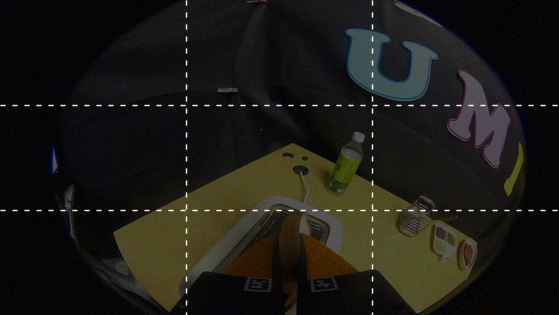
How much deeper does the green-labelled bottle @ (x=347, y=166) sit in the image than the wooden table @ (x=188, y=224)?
8.8 centimeters
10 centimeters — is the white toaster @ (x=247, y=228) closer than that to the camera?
nope
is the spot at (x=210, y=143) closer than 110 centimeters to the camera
yep
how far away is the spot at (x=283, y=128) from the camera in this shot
76.8 centimeters
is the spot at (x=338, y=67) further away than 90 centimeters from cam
nope
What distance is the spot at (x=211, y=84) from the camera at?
62.8 centimeters
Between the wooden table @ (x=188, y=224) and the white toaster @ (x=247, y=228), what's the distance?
25.1 centimeters
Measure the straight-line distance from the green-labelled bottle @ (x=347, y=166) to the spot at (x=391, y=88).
35.8 centimeters
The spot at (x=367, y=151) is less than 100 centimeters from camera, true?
yep
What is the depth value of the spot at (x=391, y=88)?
40.2 centimeters
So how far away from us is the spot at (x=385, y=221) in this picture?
36.4 centimeters
